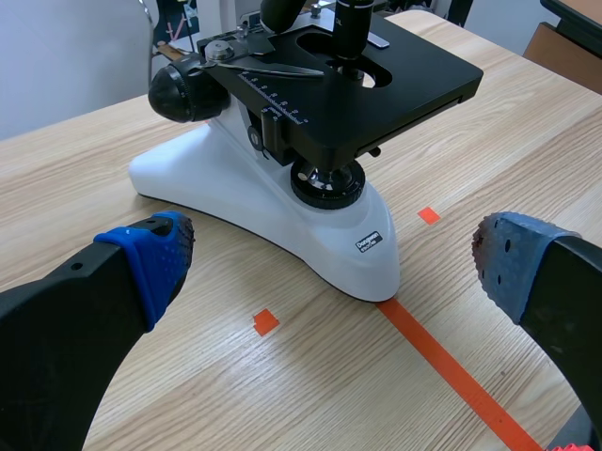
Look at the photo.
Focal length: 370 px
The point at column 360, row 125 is 18 centimetres above the table.
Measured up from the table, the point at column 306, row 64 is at 18 centimetres.
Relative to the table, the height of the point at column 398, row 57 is 18 centimetres.
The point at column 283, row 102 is 18 centimetres above the table.
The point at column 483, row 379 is 0 centimetres above the table.
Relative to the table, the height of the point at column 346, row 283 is 3 centimetres.
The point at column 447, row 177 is 0 centimetres above the table.
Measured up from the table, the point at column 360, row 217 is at 6 centimetres.
